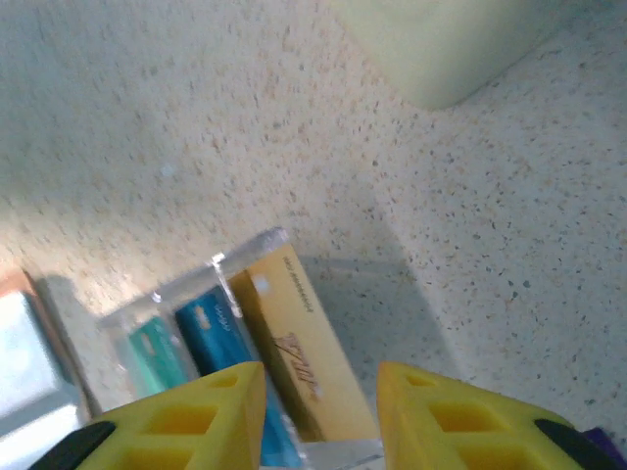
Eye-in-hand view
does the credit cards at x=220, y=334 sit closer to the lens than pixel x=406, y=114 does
yes
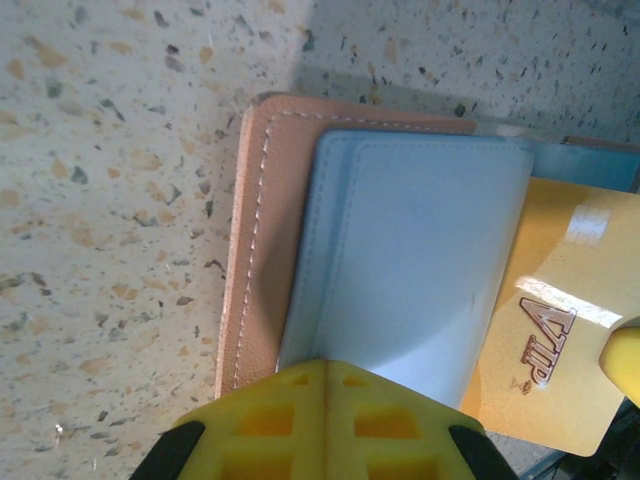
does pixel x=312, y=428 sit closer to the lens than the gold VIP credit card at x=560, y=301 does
yes
